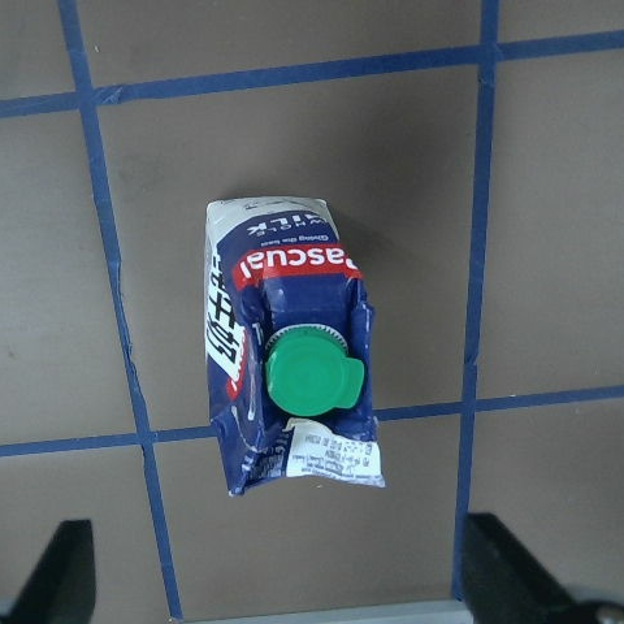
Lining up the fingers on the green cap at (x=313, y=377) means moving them 18 mm right and 30 mm up.
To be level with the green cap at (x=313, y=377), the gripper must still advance 58 mm.
